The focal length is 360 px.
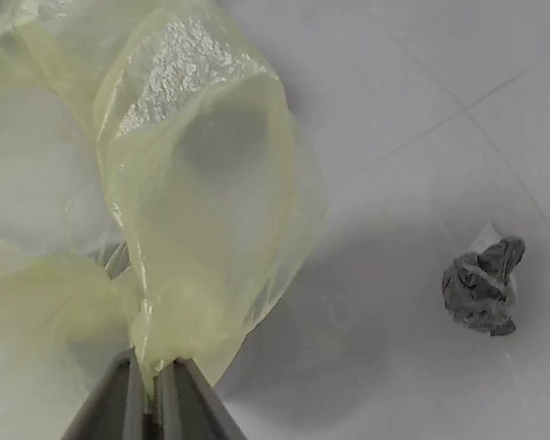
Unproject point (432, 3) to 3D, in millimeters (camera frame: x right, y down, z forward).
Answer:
(332, -394, 634)

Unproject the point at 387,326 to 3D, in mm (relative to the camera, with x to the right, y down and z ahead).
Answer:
(159, 146, 513)

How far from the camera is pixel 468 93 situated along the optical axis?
1.879 feet

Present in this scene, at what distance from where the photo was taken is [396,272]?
0.53 meters

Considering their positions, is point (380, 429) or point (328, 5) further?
point (328, 5)

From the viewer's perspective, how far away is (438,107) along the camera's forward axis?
57.9cm

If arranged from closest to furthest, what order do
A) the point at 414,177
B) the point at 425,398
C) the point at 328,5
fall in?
the point at 425,398
the point at 414,177
the point at 328,5

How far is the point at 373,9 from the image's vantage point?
0.66 metres

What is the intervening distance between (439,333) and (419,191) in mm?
199

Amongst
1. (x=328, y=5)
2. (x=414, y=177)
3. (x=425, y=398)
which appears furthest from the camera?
(x=328, y=5)

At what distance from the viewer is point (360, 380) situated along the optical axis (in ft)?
1.64

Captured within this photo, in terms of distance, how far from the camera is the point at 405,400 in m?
0.48

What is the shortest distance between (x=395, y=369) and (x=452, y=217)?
0.725ft

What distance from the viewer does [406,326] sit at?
1.661 ft

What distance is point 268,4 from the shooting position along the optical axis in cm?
73.8

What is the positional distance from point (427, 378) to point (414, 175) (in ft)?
0.93

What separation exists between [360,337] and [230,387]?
199 millimetres

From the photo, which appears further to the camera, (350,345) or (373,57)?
(373,57)

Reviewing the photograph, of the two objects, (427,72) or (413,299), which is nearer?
(413,299)

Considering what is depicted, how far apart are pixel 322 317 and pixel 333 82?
1.296 feet

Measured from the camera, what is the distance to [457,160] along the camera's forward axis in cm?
55.1

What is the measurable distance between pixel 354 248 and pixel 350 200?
74 millimetres

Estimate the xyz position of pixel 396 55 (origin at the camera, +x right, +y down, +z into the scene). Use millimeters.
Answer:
(232, -282, 624)
